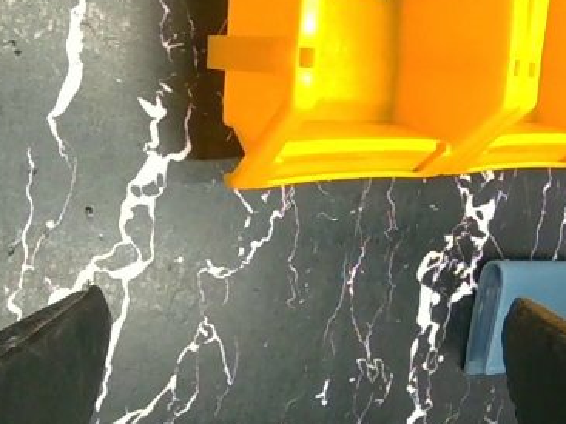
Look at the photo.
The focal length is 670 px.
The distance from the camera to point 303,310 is 36cm.
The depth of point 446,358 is 43cm.
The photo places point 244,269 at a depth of 33cm.
